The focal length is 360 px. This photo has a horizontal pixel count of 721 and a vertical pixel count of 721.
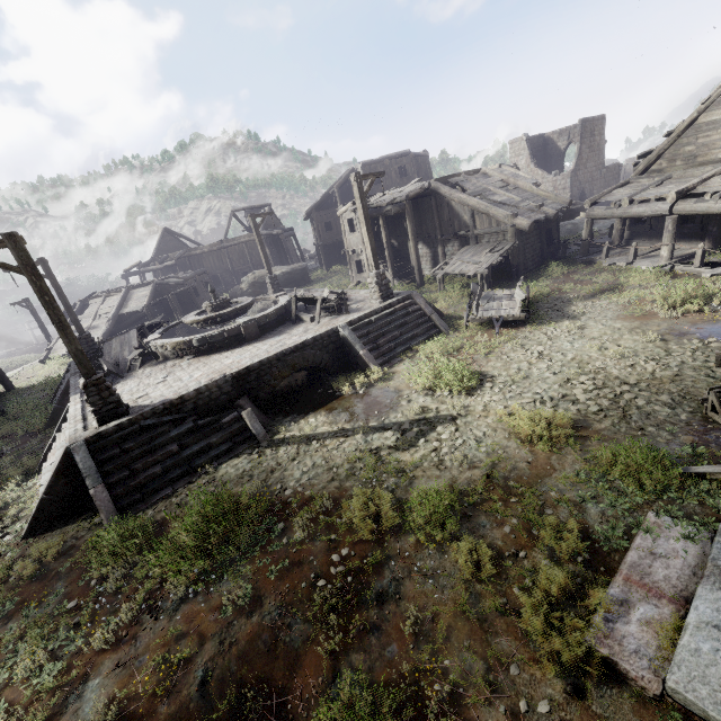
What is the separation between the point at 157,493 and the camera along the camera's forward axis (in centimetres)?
860

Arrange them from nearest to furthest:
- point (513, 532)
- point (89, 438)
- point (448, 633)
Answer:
point (448, 633), point (513, 532), point (89, 438)

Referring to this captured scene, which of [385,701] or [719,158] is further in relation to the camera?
[719,158]

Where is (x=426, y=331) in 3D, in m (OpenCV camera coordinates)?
(2.54, -1.11, 13.88)

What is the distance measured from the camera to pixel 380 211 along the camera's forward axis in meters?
22.0

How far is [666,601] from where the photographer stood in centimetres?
433

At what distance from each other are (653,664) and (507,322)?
36.4 feet

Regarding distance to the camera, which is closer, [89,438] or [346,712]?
[346,712]

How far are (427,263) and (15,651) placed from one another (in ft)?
76.1

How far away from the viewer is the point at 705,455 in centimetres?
600

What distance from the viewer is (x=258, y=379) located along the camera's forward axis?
36.4 feet

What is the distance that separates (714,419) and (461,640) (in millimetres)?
6276

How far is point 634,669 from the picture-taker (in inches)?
151

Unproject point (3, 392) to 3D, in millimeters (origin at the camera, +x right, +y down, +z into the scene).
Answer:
(-21280, 1916, 21516)

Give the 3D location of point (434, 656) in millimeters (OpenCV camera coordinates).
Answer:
(967, 3877, 4727)

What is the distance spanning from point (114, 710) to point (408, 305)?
12.8 m

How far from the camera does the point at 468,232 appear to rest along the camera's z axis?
2039 cm

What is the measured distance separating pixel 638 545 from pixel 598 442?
91.5 inches

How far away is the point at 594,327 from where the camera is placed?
11.6m

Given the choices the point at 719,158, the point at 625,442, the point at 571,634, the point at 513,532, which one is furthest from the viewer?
the point at 719,158

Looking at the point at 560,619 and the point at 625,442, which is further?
the point at 625,442

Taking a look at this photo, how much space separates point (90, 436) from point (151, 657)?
555cm

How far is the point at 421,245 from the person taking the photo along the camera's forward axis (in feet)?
76.8
